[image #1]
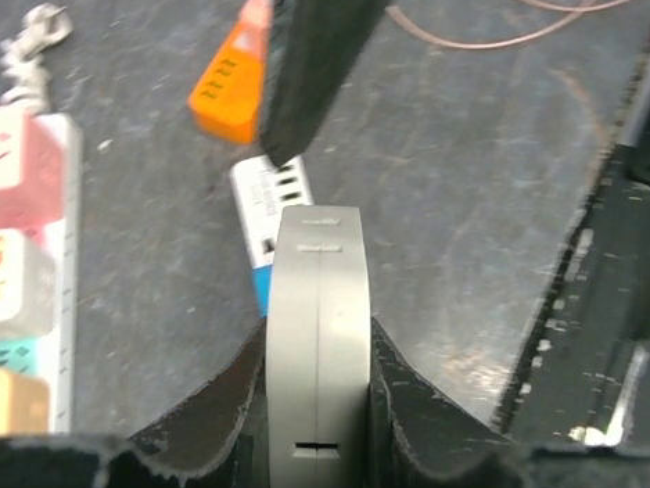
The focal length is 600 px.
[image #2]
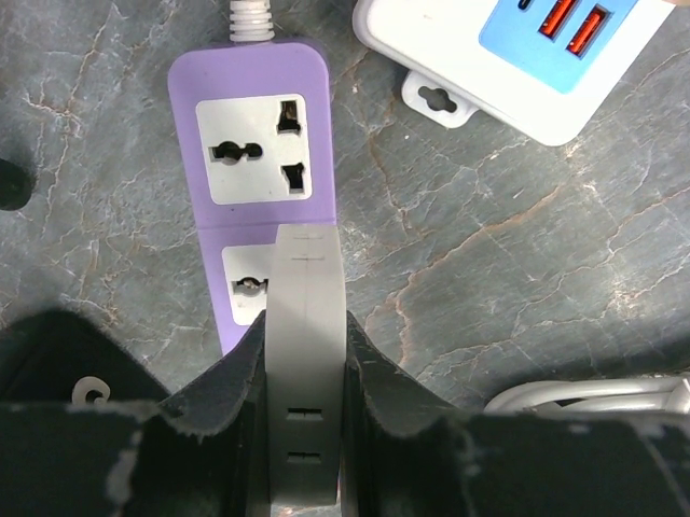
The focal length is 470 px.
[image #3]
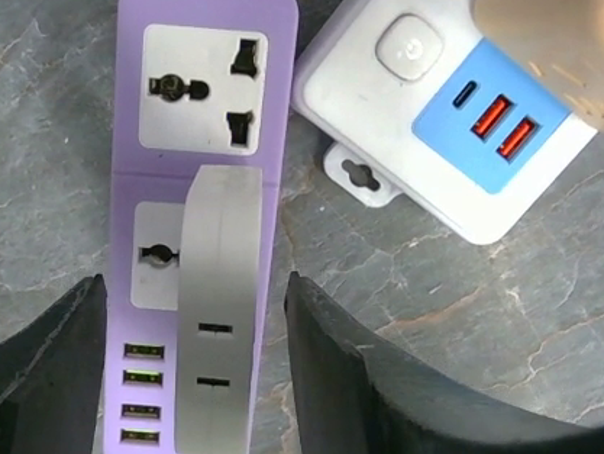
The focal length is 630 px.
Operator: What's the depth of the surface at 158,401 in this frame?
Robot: Approx. 19.7 cm.
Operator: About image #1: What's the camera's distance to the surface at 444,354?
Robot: Approx. 41.1 cm.
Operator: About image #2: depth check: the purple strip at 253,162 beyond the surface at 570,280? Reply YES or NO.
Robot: NO.
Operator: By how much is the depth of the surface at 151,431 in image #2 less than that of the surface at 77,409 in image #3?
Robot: 7.1 cm.
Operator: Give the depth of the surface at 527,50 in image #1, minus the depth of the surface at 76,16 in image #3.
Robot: 30.6 cm.
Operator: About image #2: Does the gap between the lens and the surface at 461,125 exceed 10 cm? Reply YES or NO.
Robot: YES.
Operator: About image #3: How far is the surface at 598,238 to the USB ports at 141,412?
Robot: Approx. 16.7 cm.
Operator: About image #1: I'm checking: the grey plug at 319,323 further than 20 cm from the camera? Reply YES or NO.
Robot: NO.
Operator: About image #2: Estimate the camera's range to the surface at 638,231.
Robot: Approx. 19.9 cm.
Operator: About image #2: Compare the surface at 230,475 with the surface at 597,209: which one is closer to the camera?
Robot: The surface at 230,475.
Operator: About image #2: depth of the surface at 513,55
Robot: Approx. 13.7 cm.
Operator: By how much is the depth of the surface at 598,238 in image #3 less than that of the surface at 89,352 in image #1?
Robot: 18.6 cm.
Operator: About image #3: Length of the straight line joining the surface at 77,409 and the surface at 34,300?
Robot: Approx. 12.3 cm.
